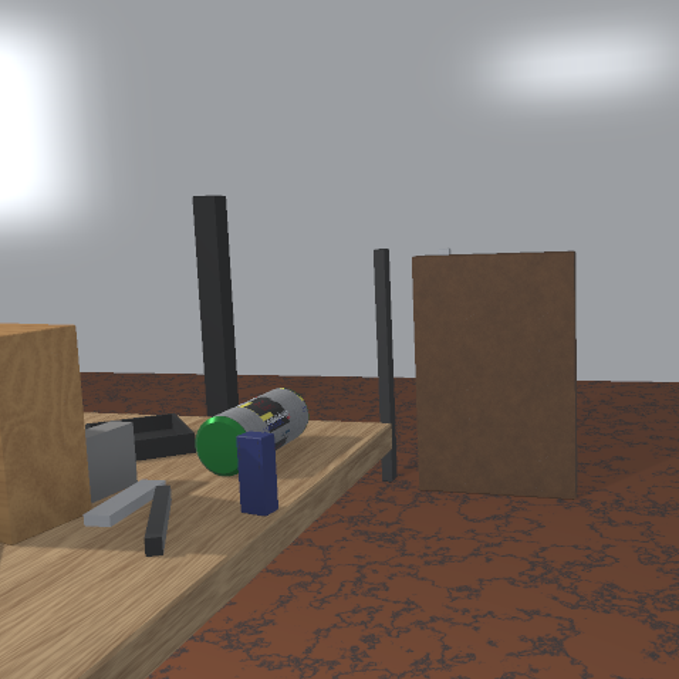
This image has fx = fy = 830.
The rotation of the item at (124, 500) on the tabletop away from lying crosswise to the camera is 74 deg.
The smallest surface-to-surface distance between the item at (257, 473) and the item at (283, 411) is 7.2 cm.
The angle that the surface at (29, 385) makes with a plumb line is 0 deg.
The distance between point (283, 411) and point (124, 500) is 18.5 cm.
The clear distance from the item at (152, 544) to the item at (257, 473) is 5.2 cm.
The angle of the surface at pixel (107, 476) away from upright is 0 deg.
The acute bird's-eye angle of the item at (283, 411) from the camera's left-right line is 69 deg.
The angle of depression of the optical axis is 7 deg.
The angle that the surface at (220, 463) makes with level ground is 89 deg.
